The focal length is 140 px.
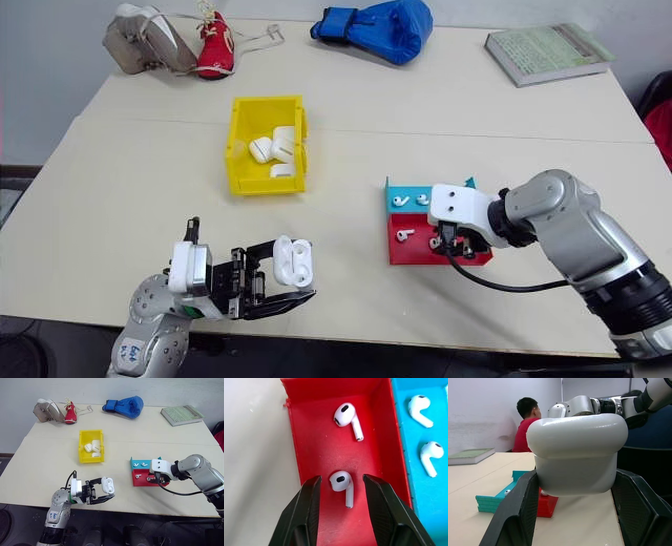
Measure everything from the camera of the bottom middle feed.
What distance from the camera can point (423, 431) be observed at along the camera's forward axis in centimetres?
14.1

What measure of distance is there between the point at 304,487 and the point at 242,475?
82 mm

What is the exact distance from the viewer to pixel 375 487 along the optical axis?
79mm

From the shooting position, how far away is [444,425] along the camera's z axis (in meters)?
0.143

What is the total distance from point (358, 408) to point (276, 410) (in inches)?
2.99

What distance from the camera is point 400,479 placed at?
0.113 meters

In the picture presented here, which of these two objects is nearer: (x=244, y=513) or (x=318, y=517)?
(x=318, y=517)

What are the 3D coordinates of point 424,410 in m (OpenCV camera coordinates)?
(0.093, -0.054, 0.141)

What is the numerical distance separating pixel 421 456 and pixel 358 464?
0.064 metres

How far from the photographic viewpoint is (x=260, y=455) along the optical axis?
0.126 m

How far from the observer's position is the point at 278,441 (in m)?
0.127

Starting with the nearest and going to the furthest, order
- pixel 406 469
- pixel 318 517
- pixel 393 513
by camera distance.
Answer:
pixel 393 513 → pixel 318 517 → pixel 406 469

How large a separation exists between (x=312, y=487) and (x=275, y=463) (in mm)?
67

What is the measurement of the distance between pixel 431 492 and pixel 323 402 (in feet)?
0.463

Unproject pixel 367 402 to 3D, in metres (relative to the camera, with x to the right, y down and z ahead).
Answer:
(0.033, -0.058, 0.133)

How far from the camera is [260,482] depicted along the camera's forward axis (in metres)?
0.126

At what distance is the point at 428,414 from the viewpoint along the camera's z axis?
14.2 cm

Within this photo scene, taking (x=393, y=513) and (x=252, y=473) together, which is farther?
(x=252, y=473)

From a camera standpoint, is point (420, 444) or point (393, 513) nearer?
point (393, 513)

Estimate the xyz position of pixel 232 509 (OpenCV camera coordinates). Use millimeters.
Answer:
(-92, 43, 124)

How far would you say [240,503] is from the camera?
4.90 inches

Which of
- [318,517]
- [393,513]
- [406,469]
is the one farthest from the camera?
[406,469]

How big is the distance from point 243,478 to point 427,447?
0.577 ft
